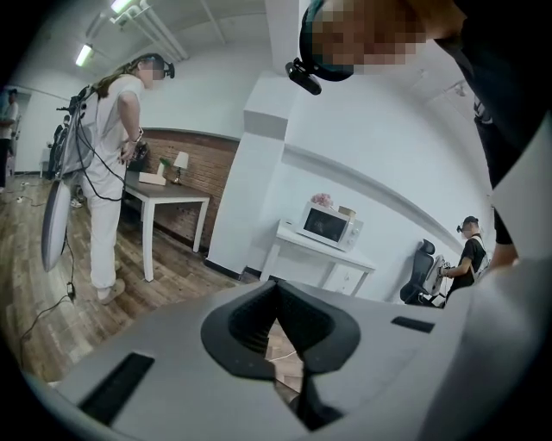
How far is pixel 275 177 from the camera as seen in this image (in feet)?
4.361

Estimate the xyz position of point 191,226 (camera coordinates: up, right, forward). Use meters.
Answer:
(-0.094, -1.100, 1.538)

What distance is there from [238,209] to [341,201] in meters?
1.075

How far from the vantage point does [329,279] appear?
1.362m

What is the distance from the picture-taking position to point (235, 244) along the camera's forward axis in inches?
50.40

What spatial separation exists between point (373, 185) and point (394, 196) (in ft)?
1.109

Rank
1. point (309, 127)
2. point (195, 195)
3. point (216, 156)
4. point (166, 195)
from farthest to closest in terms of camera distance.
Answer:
point (216, 156), point (195, 195), point (309, 127), point (166, 195)

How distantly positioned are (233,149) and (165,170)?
1.074 metres

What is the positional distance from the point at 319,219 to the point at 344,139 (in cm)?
90.3

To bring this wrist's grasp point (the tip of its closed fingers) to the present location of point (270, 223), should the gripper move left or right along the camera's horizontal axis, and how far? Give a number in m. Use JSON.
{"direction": "left", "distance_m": 0.057}

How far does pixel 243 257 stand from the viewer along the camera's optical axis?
1.296m

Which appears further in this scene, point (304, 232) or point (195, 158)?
point (195, 158)

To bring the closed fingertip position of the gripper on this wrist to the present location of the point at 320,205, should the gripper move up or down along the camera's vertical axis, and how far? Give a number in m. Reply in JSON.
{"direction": "up", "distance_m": 0.152}

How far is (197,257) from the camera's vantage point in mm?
1432

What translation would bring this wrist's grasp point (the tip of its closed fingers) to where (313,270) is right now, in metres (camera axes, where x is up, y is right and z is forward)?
(-0.550, 0.439, 1.306)

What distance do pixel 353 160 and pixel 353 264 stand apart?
0.970 m

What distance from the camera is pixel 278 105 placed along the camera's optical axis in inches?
36.07

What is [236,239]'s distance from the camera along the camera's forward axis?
1.270m

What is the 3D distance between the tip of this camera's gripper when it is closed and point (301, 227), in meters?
0.841

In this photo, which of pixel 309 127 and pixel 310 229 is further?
pixel 309 127

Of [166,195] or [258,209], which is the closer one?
[166,195]

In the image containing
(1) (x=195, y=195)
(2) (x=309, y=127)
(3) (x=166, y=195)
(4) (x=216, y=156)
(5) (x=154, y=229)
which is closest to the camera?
(3) (x=166, y=195)

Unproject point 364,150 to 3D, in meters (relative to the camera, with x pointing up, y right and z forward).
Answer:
(0.698, 0.906, 1.077)

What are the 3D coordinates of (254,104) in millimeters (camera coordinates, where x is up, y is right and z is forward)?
(1019, -177, 929)

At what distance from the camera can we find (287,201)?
1351 mm

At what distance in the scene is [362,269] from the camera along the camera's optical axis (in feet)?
2.611

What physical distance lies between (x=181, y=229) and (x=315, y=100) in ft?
7.398
